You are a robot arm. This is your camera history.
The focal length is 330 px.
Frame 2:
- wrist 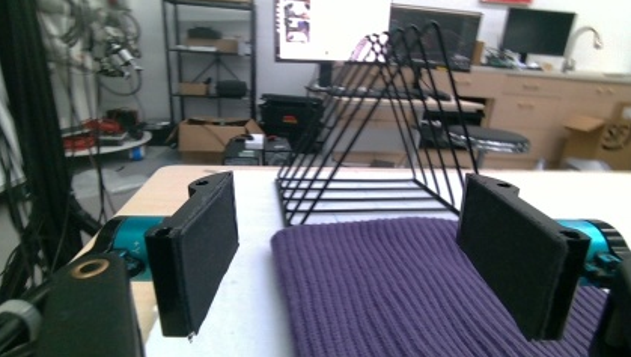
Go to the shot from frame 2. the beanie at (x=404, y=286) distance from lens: 0.20 m
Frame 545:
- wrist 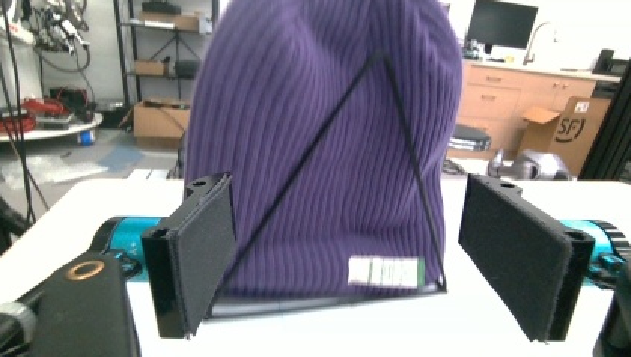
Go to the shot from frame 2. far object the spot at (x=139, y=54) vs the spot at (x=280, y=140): The spot at (x=139, y=54)
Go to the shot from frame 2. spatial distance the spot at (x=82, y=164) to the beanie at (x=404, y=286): 2.74 m
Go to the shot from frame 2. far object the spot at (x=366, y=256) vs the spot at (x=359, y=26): The spot at (x=359, y=26)
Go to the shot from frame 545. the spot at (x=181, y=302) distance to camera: 0.07 m
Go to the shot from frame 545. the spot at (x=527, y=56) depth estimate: 3.17 m
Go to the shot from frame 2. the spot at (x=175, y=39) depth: 2.94 m
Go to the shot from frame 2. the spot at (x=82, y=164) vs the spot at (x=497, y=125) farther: The spot at (x=497, y=125)
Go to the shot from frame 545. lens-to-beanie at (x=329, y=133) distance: 0.20 m
